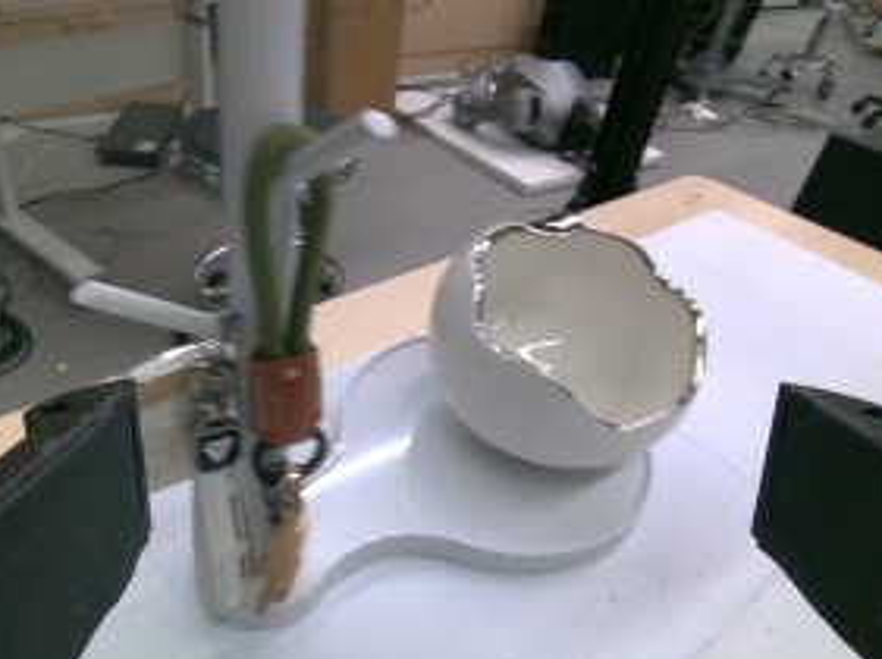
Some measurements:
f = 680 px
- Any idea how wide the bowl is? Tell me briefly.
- 12.4 cm or so.
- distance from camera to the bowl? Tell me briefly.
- Estimated at 39.1 cm.
